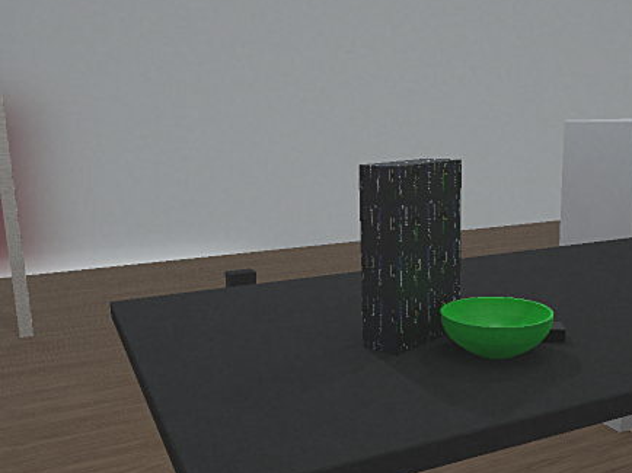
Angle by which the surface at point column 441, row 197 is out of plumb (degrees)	0°
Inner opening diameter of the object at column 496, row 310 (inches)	5 in
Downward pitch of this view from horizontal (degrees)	10°
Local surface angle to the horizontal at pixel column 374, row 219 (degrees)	90°
